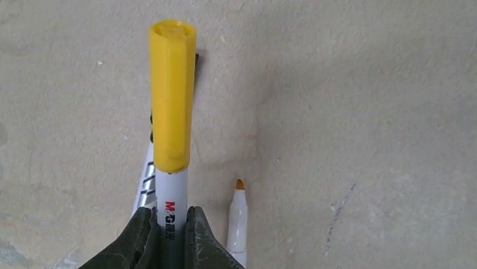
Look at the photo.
Question: Determine the physical width of the yellow pen cap. Measure in centimetres.
Answer: around 1.1 cm

Question: From the image, estimate how long the yellow pen cap really is. Measure in centimetres.
Answer: around 4.2 cm

Question: How far into the scene is the yellow pen cap, counting from the camera? Measure in centimetres.
Answer: around 9.6 cm

